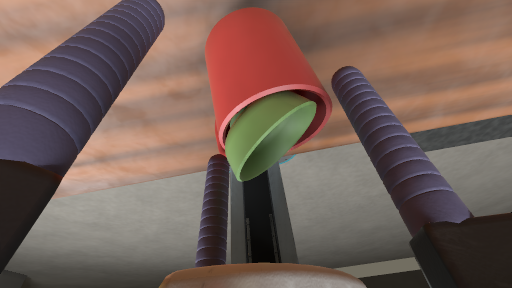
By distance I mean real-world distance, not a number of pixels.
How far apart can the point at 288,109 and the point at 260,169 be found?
0.06 meters

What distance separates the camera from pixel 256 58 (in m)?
0.13

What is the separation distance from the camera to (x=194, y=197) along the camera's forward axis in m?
1.97

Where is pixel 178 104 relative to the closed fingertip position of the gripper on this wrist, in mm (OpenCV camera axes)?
(-72, -10, 95)

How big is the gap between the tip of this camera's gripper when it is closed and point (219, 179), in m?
0.06

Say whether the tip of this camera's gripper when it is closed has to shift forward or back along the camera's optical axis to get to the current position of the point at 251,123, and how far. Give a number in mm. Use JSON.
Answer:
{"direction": "back", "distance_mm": 29}

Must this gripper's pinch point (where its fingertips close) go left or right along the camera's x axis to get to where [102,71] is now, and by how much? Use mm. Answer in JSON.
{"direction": "left", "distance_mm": 29}

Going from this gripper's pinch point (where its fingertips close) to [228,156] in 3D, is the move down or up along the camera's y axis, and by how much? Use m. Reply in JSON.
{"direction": "down", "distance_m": 0.038}

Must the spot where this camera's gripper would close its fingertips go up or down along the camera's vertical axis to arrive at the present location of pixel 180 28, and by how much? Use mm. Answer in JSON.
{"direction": "up", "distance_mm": 62}

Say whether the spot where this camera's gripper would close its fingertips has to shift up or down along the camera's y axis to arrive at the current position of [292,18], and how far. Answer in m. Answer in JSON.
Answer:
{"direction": "up", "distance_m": 0.072}

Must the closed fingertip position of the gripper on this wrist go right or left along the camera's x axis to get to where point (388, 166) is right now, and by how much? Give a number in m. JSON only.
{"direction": "right", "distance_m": 0.056}

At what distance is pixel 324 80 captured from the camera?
0.742 feet

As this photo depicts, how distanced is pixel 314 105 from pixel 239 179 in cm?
5.9

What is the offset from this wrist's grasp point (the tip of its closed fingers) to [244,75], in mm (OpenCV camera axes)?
(3, -7, -14)

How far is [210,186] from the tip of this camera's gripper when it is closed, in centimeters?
6.4

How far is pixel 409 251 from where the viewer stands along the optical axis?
383.6cm

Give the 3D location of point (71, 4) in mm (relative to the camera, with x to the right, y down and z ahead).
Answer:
(-134, -102, 162)

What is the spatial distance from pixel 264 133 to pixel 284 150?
0.06 metres

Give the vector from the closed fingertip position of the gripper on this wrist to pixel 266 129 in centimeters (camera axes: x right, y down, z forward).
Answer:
(1.4, 2.4, -3.4)

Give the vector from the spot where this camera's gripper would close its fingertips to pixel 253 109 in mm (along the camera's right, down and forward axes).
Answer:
(8, 14, -26)
